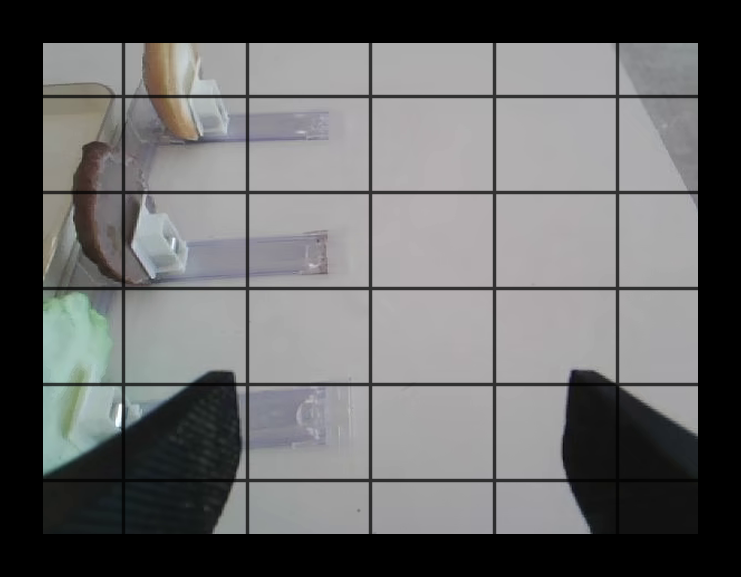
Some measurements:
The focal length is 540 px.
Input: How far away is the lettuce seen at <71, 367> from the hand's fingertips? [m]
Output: 0.237 m
